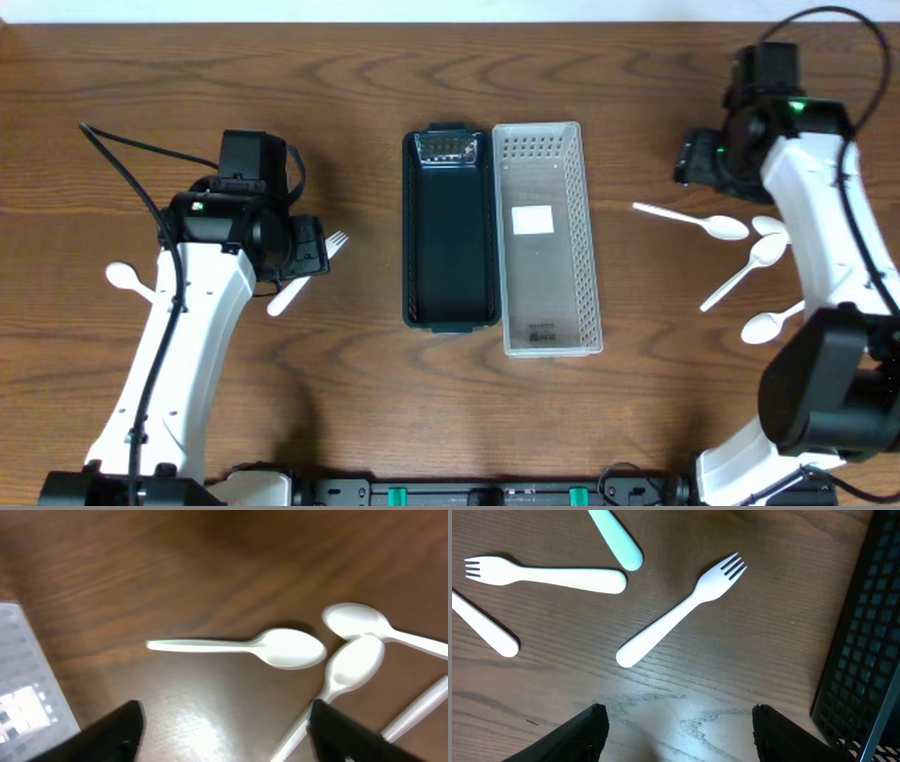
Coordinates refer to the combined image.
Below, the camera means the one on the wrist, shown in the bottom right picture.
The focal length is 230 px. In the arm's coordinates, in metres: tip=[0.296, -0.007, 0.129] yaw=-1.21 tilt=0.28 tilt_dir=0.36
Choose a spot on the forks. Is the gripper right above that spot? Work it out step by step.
Forks: pixel (676, 615)
Spot straight below the gripper: (677, 645)
Gap right in the image ≈ -0.001 m
Gap up in the image ≈ 0.030 m
Image right, in the arm's axes = (cos(yaw), sin(yaw)) = (cos(-1.21), sin(-1.21)) = (0.353, -0.936)
Image up, in the arm's axes = (-sin(yaw), cos(yaw)) = (0.936, 0.353)
Move = gap right × image right + gap up × image up = -0.001 × (0.353, -0.936) + 0.030 × (0.936, 0.353) = (0.028, 0.012) m
Target = tip + move = (0.296, -0.007) + (0.028, 0.012) = (0.324, 0.005) m
Length of the move = √(0.028² + 0.012²) = 0.030 m
Lined up (within 0.02 m)? 0.030 ≥ 0.02, so no
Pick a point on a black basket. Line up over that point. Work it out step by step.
Black basket: pixel (866, 650)
Spot straight below the gripper: (677, 645)
Gap right in the image ≈ 0.155 m
Gap up in the image ≈ 0.008 m (measured parallel to the ground, though from here the point appears below the landing spot)
Image right, in the arm's axes = (cos(yaw), sin(yaw)) = (cos(-1.21), sin(-1.21)) = (0.353, -0.936)
Image up, in the arm's axes = (-sin(yaw), cos(yaw)) = (0.936, 0.353)
Move = gap right × image right + gap up × image up = 0.155 × (0.353, -0.936) + 0.008 × (0.936, 0.353) = (0.062, -0.142) m
Target = tip + move = (0.296, -0.007) + (0.062, -0.142) = (0.358, -0.149) m
Length of the move = √(0.062² + (-0.142)²) = 0.155 m
Already lined up (within 0.02 m)? 0.155 ≥ 0.02, so no
